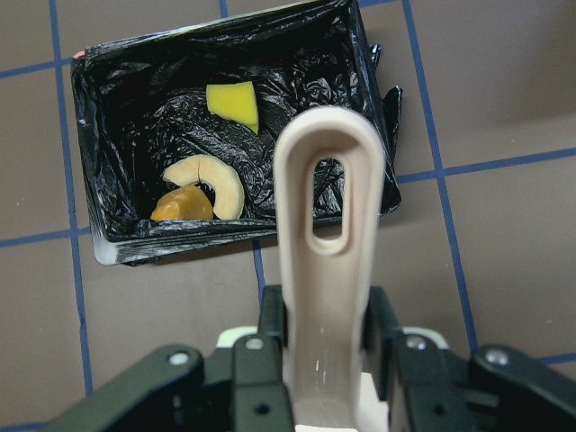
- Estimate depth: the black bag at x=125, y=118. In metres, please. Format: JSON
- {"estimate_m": 0.505}
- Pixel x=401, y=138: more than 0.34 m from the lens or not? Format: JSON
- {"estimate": true}
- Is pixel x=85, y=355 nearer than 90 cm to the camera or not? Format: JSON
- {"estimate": true}
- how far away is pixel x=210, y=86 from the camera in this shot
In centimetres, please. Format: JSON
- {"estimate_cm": 51.7}
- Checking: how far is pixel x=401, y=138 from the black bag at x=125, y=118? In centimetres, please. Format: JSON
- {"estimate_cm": 34.2}
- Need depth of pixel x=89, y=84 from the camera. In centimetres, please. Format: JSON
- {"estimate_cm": 46.5}
